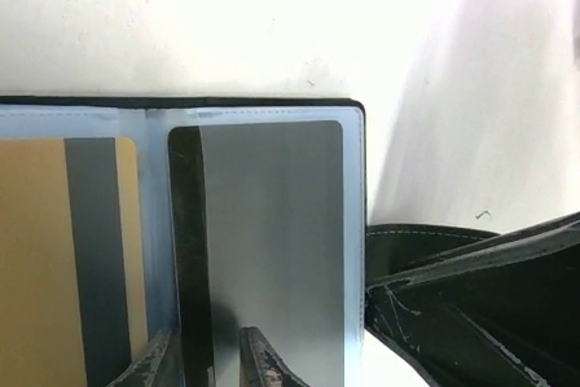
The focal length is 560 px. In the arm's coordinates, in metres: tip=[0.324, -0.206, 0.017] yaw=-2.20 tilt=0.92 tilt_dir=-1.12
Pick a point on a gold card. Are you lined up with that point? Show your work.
Gold card: pixel (1, 287)
Spot straight below the gripper: (208, 339)
Error right in the image ≈ -0.052 m
Error up in the image ≈ 0.018 m
Image right, in the arm's axes = (cos(yaw), sin(yaw)) = (cos(-2.20), sin(-2.20)) = (-0.589, -0.808)
Image up, in the arm's axes = (-sin(yaw), cos(yaw)) = (0.808, -0.589)
Move = error right × image right + error up × image up = -0.052 × (-0.589, -0.808) + 0.018 × (0.808, -0.589) = (0.045, 0.031) m
Goal = tip + move = (0.324, -0.206) + (0.045, 0.031) = (0.369, -0.175) m
Distance to move = √(0.045² + 0.031²) = 0.055 m
Lined up (within 0.02 m)? 0.055 ≥ 0.02, so no
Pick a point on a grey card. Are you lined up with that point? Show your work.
Grey card: pixel (272, 255)
Spot straight below the gripper: (208, 339)
Error right in the image ≈ 0.019 m
Error up in the image ≈ 0.021 m
Image right, in the arm's axes = (cos(yaw), sin(yaw)) = (cos(-2.20), sin(-2.20)) = (-0.589, -0.808)
Image up, in the arm's axes = (-sin(yaw), cos(yaw)) = (0.808, -0.589)
Move = error right × image right + error up × image up = 0.019 × (-0.589, -0.808) + 0.021 × (0.808, -0.589) = (0.006, -0.028) m
Goal = tip + move = (0.324, -0.206) + (0.006, -0.028) = (0.330, -0.234) m
Distance to move = √(0.006² + (-0.028)²) = 0.029 m
Lined up (within 0.02 m)? 0.029 ≥ 0.02, so no
